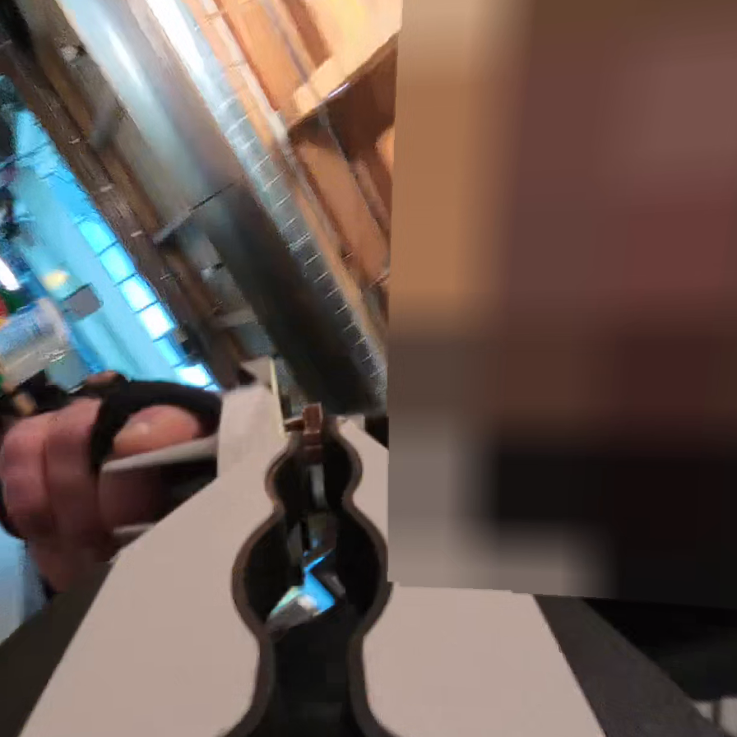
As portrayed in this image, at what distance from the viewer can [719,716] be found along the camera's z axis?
228 mm

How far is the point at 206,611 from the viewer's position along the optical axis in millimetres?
79

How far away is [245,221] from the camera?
4.756 meters

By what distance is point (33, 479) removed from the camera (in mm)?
234

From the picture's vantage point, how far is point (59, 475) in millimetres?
231

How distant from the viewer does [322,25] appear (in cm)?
447.3

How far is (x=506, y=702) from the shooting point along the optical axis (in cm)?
6.9

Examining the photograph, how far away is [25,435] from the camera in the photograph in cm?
24.3
